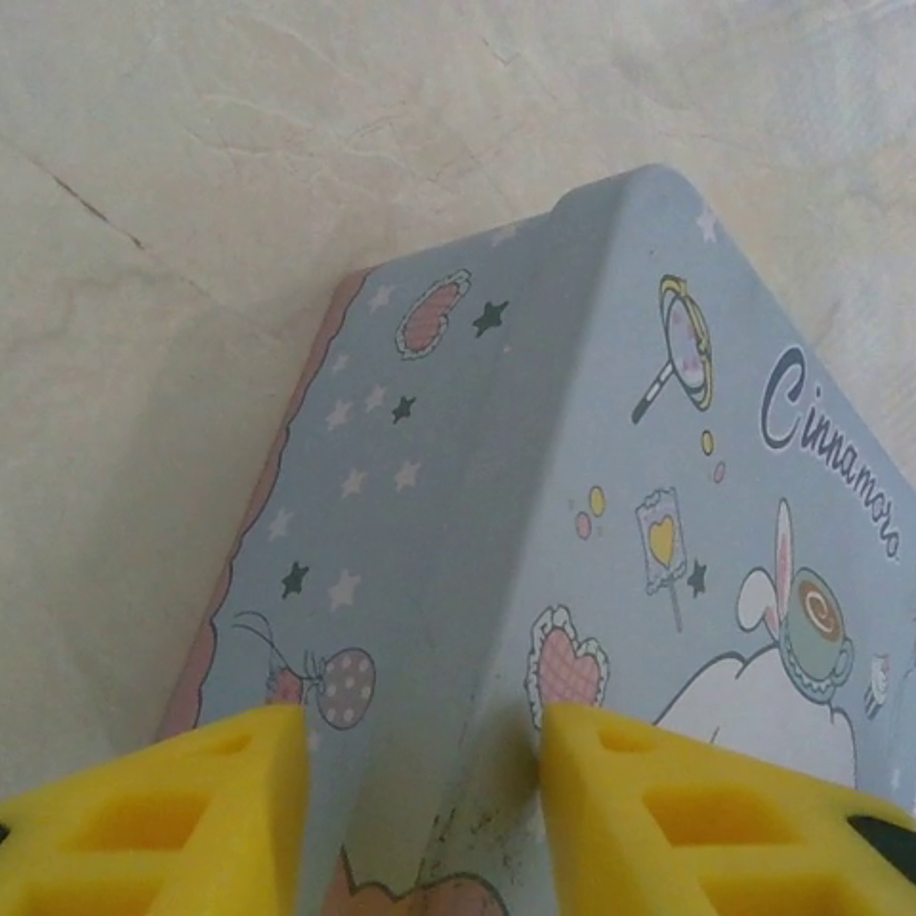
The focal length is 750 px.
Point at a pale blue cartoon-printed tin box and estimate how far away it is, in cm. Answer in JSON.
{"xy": [569, 472], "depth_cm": 9.9}
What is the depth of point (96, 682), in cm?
13.0
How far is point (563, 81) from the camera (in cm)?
21.7
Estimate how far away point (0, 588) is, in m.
0.120
